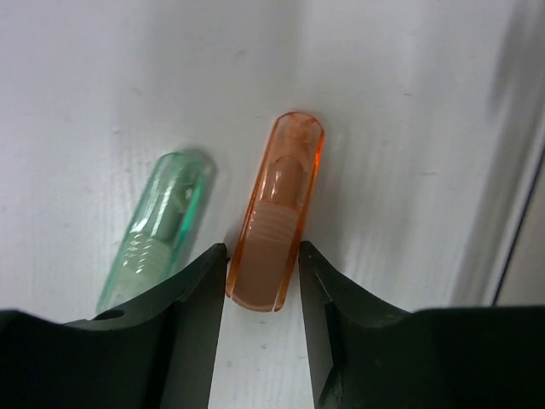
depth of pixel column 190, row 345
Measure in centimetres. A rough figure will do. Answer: Looks like 8 centimetres.
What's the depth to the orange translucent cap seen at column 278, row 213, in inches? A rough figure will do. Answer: The depth is 5 inches.
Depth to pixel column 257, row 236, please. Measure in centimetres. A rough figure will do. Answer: 13 centimetres or so.
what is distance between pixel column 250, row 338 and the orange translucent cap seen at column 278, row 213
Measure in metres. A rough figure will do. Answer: Best guess: 0.07 metres.
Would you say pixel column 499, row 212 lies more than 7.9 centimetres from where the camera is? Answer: Yes
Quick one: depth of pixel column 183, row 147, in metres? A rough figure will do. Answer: 0.14 metres.
